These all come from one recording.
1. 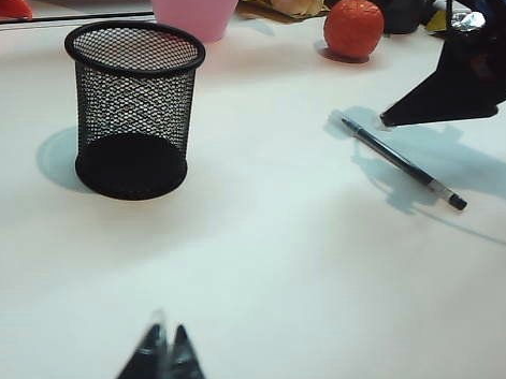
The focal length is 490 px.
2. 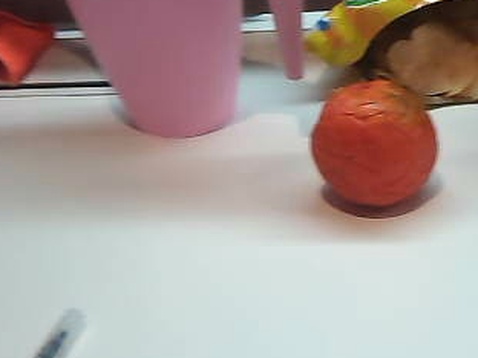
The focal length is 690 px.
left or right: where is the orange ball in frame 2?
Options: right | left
right

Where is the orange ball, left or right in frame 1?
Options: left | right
right

